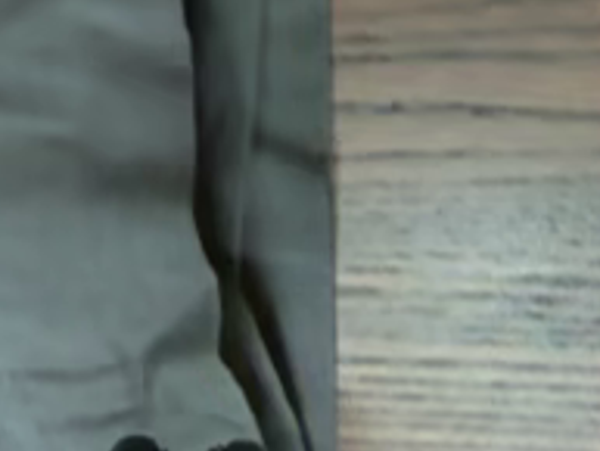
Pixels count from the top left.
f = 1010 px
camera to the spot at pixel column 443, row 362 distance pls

Around 20.0 cm.

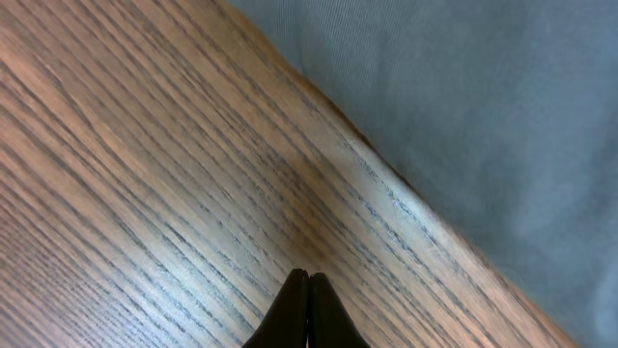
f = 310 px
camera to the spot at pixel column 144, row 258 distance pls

Around 11.3 cm.

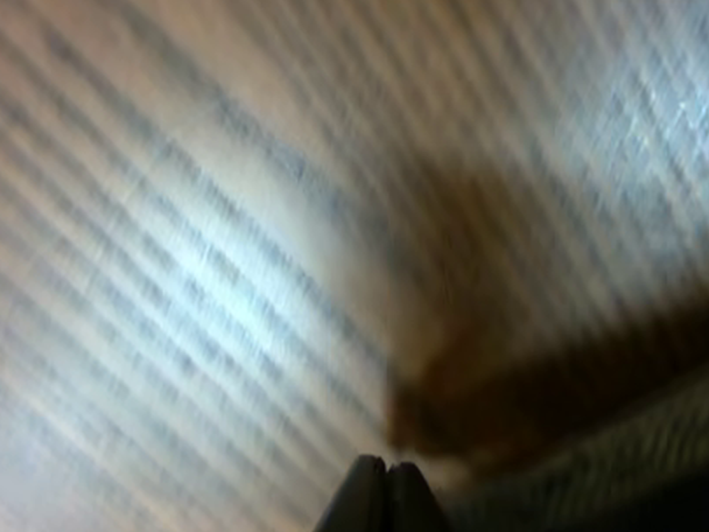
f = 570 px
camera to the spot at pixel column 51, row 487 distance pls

Around 12.0 cm.

